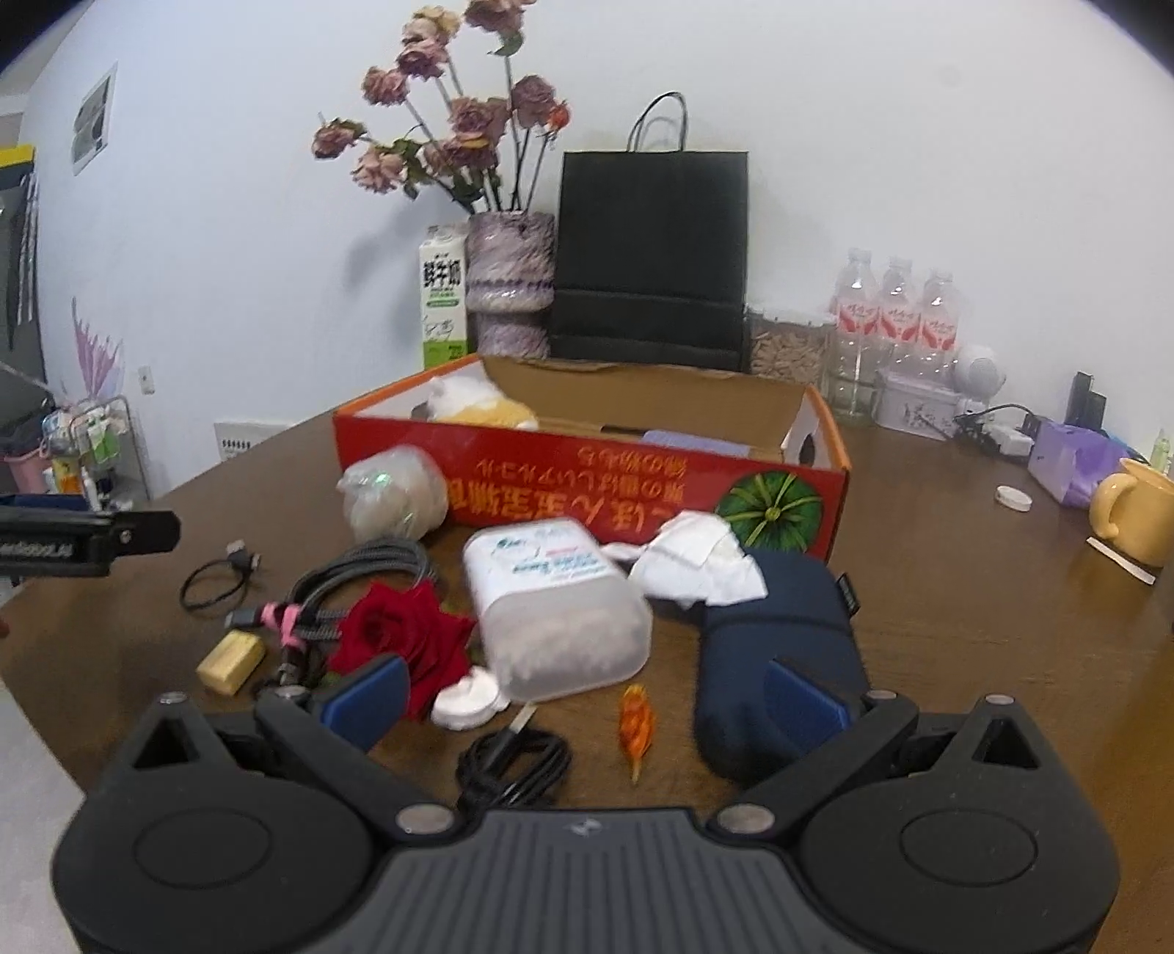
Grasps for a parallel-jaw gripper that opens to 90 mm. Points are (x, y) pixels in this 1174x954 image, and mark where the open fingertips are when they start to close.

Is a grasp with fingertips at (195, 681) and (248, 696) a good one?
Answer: Yes

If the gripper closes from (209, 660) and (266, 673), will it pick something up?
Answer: Yes

